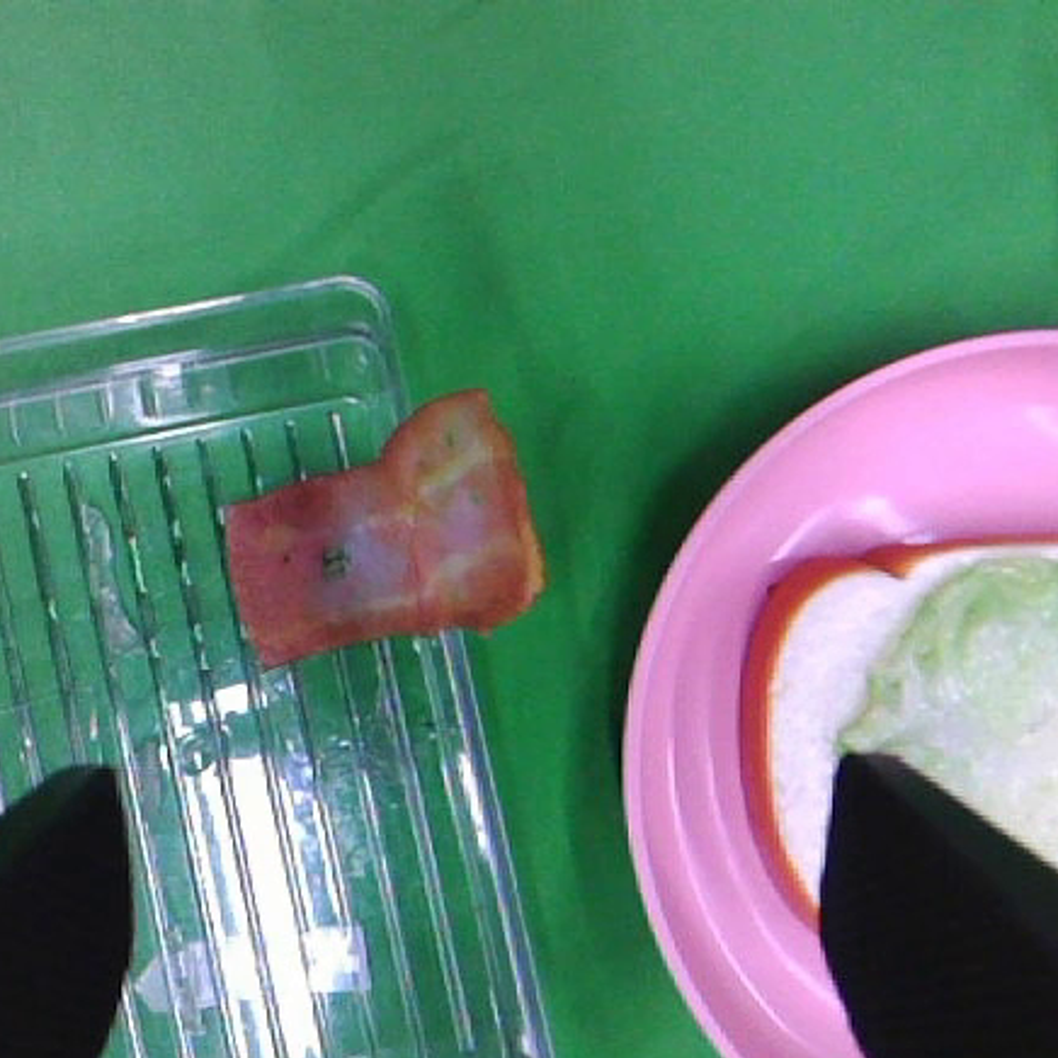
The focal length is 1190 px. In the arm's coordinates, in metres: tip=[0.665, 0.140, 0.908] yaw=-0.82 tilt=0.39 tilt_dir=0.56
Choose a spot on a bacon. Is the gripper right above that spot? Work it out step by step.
Bacon: at (411, 544)
Where the gripper would land: (402, 667)
Offset right in the image ≈ -0.001 m
Offset up in the image ≈ 0.030 m
Image right, in the arm's axes = (cos(yaw), sin(yaw)) = (cos(-0.82), sin(-0.82)) = (0.682, -0.731)
Image up, in the arm's axes = (-sin(yaw), cos(yaw)) = (0.731, 0.682)
Move = offset right × image right + offset up × image up = -0.001 × (0.682, -0.731) + 0.030 × (0.731, 0.682) = (0.021, 0.021) m
Target = tip + move = (0.665, 0.140) + (0.021, 0.021) = (0.686, 0.161) m
Length of the move = √(0.021² + 0.021²) = 0.030 m
Lined up (within 0.02 m)? 0.030 ≥ 0.02, so no
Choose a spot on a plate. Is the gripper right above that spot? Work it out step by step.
Plate: at (1015, 435)
Where the gripper would land: (402, 667)
Offset right in the image ≈ 0.152 m
Offset up in the image ≈ 0.060 m
Image right, in the arm's axes = (cos(yaw), sin(yaw)) = (cos(-0.82), sin(-0.82)) = (0.682, -0.731)
Image up, in the arm's axes = (-sin(yaw), cos(yaw)) = (0.731, 0.682)
Move = offset right × image right + offset up × image up = 0.152 × (0.682, -0.731) + 0.060 × (0.731, 0.682) = (0.148, -0.070) m
Target = tip + move = (0.665, 0.140) + (0.148, -0.070) = (0.813, 0.070) m
Length of the move = √(0.148² + (-0.070)²) = 0.164 m
Lined up (within 0.02 m)? 0.164 ≥ 0.02, so no
